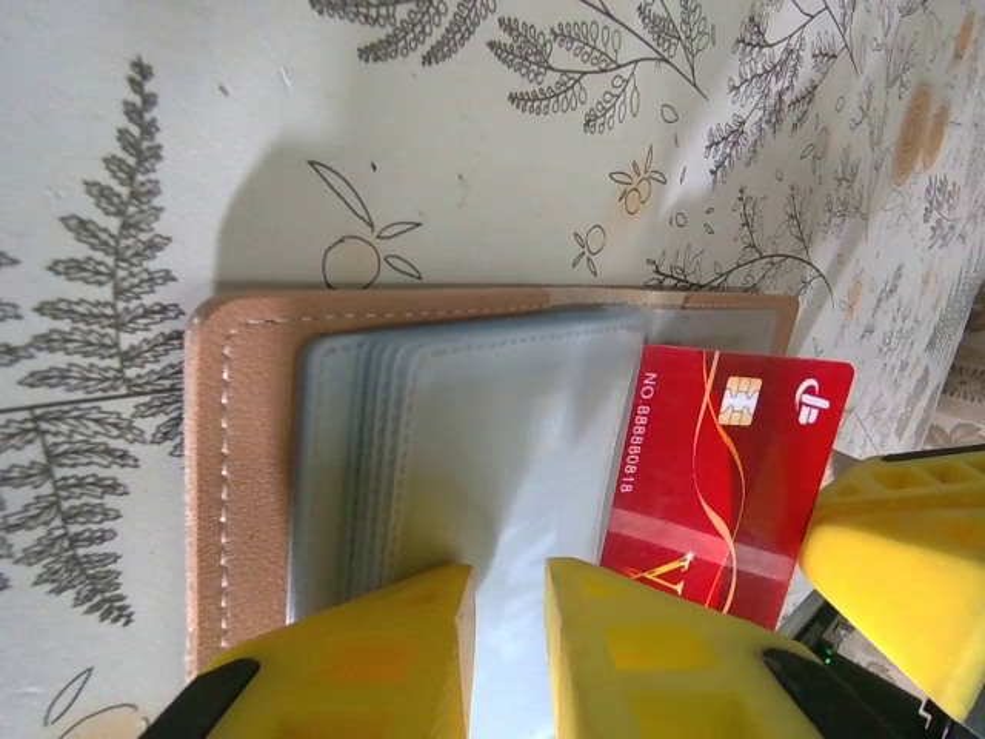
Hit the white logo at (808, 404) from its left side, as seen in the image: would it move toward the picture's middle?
No
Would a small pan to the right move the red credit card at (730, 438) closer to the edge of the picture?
No
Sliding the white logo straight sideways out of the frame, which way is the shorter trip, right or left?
Right
